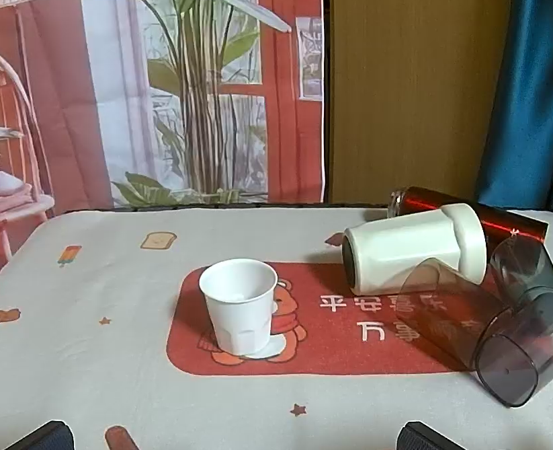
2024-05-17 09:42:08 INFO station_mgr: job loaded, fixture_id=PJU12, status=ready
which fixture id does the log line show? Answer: PJU12
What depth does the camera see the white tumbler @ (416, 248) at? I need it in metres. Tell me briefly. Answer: Depth: 0.467 m.
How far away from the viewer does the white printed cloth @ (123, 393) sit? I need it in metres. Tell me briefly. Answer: About 0.381 m.
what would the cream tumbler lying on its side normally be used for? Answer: holding drinks
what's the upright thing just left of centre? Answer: It's a small white cup.
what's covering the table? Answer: a light cloth with cartoon prints
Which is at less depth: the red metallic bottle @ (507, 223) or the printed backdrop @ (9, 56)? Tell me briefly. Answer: The red metallic bottle is nearer.
